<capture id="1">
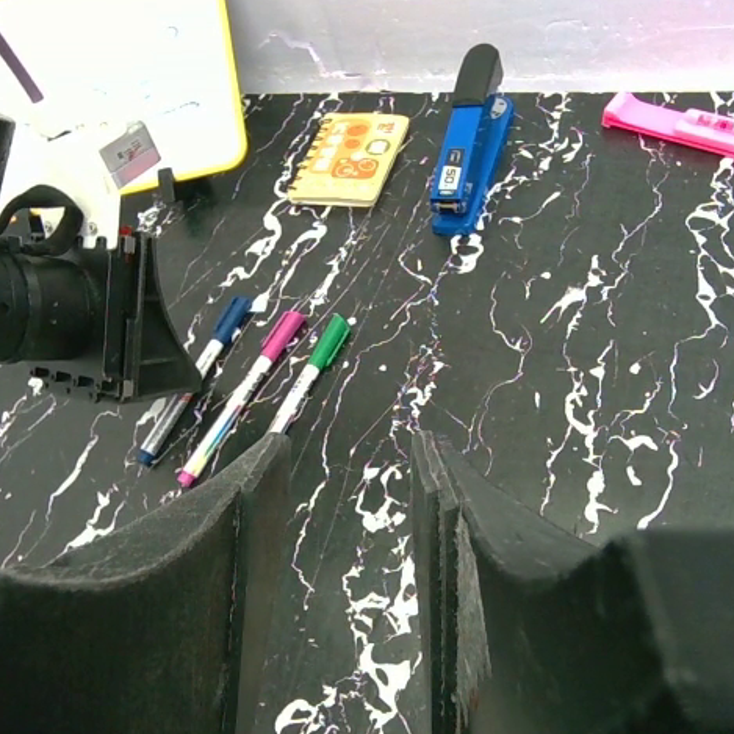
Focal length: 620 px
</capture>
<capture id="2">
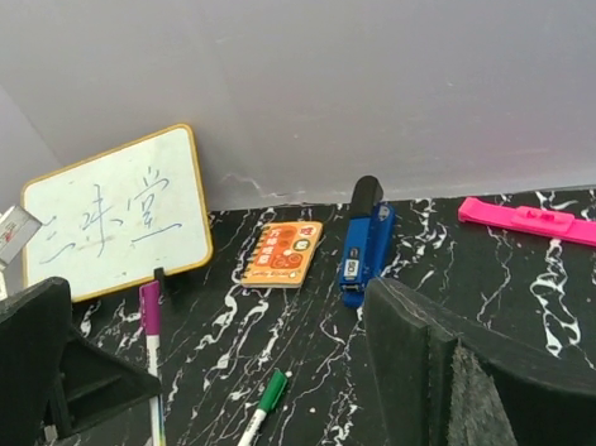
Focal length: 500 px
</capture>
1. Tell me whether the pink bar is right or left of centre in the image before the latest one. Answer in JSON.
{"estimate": "right"}
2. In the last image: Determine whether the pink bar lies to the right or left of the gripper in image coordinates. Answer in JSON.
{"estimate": "right"}
